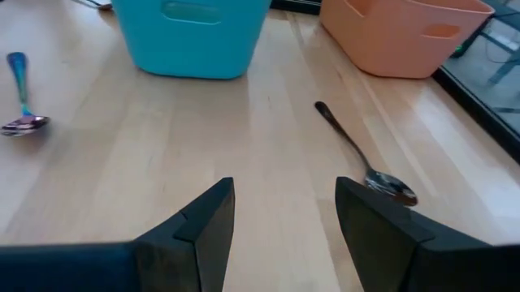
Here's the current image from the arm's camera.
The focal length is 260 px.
(1) Is the black spoon @ (379, 181) to your left, gripper-wise?
A. Yes
B. No
Solution: B
(2) What forward distance along the tool axis separates the fingertips from the iridescent spoon @ (29, 122)?
A. 0.07 m
B. 0.13 m
Solution: B
(3) Is the gripper more to the left than the iridescent spoon @ (29, 122) is?
A. No
B. Yes
Solution: A
